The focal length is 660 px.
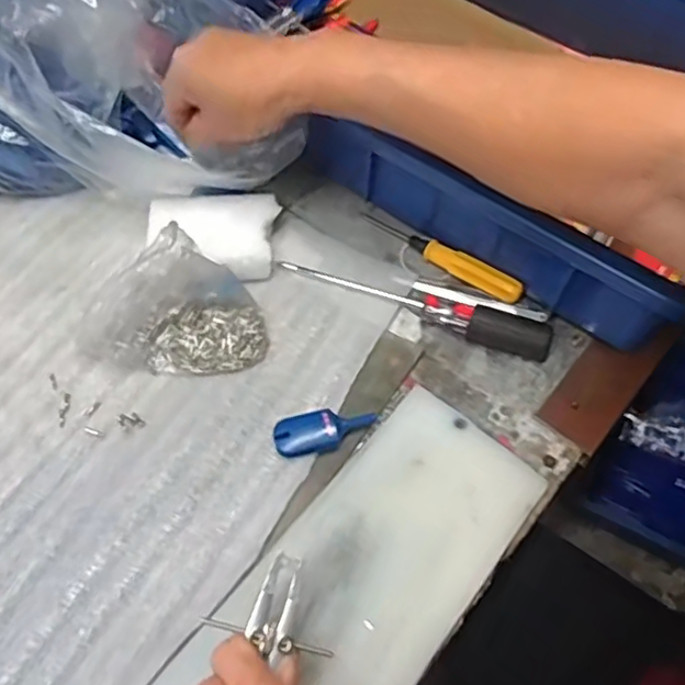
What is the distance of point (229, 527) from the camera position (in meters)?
0.344

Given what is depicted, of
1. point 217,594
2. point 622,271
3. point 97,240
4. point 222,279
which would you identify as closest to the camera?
point 217,594

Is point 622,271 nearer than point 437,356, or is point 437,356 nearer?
point 622,271

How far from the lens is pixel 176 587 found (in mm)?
327

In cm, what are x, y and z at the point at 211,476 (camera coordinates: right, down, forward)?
(-7.3, 7.4, 36.1)

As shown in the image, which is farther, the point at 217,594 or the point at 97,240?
the point at 97,240

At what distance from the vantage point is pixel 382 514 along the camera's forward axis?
35.1cm

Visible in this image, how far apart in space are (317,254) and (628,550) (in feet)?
2.787

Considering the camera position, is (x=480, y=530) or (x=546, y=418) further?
(x=546, y=418)

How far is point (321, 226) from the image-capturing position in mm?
470

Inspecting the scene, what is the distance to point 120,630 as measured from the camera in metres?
0.314

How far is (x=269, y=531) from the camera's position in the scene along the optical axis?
0.341m

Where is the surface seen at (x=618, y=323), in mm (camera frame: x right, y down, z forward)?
(172, -12, 422)

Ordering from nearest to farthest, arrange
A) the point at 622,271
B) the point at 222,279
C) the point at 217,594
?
the point at 217,594 < the point at 622,271 < the point at 222,279

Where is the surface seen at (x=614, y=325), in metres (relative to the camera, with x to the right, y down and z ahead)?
(0.170, -0.010, 0.423)

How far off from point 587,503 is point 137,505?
84.3 cm

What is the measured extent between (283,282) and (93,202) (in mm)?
150

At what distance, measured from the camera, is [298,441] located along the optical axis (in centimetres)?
36.5

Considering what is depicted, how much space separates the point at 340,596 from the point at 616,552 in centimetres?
86.7

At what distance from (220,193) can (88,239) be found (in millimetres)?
94

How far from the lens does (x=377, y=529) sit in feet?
1.137

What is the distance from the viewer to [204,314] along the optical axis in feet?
1.314

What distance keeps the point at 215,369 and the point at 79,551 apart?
0.411 ft
